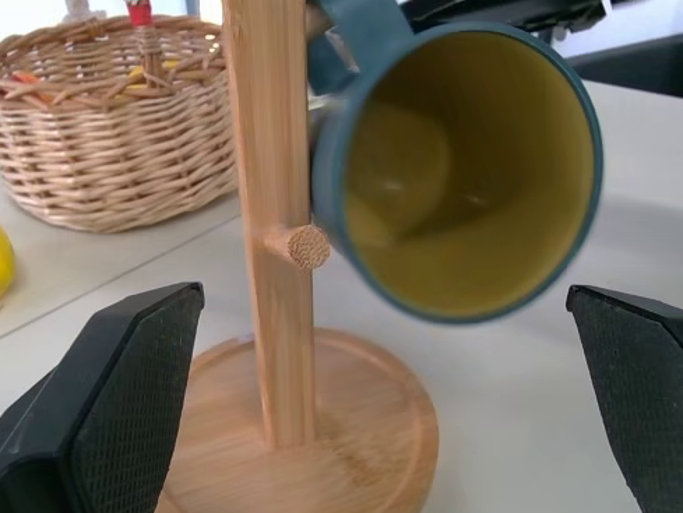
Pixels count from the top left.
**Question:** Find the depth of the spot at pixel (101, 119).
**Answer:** ~34.2 centimeters

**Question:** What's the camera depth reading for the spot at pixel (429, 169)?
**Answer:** ~19.5 centimeters

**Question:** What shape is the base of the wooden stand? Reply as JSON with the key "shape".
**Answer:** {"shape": "round"}

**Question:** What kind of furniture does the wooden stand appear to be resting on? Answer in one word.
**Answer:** Table

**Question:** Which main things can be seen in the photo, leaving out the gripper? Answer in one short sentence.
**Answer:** There is a blue mug with a yellowish inside, a wooden peg stand, a wicker basket and part of a yellow object.

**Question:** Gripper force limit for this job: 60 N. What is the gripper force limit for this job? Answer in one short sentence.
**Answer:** The gripper force limit is 60 N.

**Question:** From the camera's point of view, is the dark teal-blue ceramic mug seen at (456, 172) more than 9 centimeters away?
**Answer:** yep

